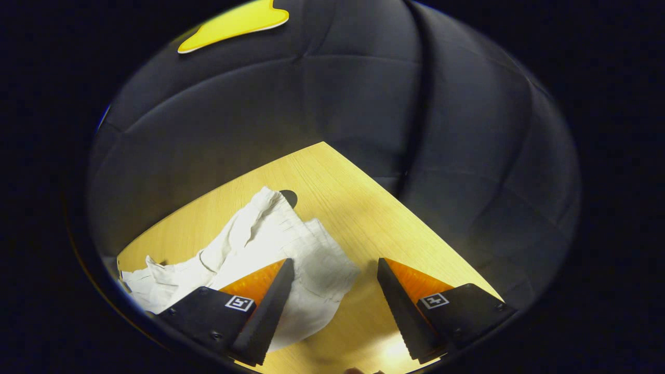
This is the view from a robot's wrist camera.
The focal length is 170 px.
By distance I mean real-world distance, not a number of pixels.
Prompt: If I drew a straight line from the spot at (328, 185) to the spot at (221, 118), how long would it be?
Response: about 20.8 centimetres

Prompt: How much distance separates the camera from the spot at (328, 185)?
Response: about 23.9 centimetres

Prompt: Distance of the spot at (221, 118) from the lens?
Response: about 18.8 centimetres

